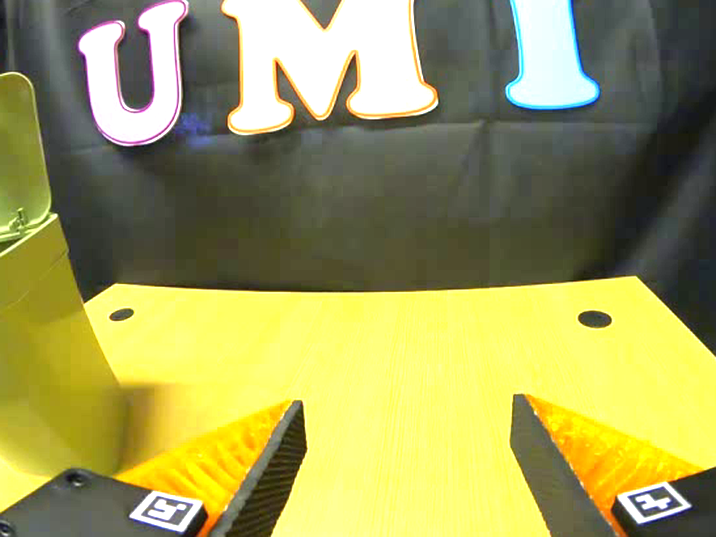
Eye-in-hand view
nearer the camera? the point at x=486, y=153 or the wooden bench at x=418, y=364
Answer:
Pretty sure it's the wooden bench at x=418, y=364.
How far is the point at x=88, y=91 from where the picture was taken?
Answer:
I'd estimate 724 mm.
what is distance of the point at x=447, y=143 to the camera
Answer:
The camera is 675 mm from the point at x=447, y=143.
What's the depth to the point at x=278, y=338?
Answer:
Somewhere near 655 mm.
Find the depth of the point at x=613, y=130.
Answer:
Approximately 611 mm.
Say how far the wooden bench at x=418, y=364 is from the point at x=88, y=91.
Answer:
About 928 mm.
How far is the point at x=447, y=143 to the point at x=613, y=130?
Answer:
It comes to 314 mm.
